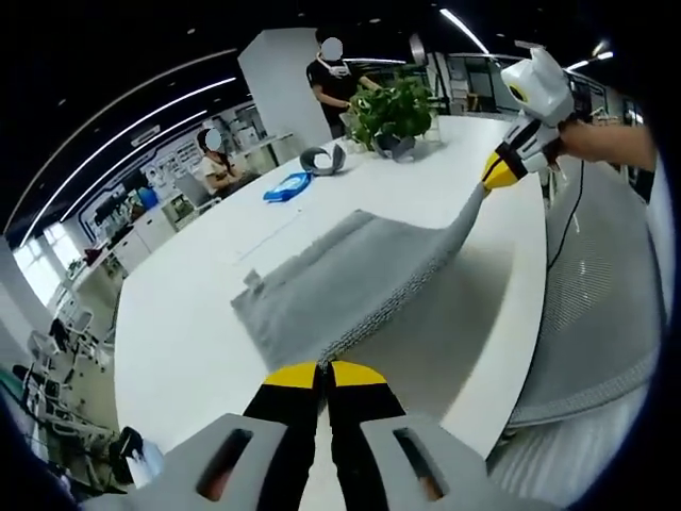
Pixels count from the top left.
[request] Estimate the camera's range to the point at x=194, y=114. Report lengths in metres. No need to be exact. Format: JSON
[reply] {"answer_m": 4.16}
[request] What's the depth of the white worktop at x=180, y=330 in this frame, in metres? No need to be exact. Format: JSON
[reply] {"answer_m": 0.37}
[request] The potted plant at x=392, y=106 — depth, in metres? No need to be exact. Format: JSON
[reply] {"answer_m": 0.66}
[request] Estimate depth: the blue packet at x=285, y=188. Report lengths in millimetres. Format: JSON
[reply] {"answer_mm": 711}
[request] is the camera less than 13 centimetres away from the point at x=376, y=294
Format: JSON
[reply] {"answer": false}
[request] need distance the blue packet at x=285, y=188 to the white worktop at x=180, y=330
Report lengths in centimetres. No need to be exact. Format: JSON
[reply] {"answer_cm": 53}
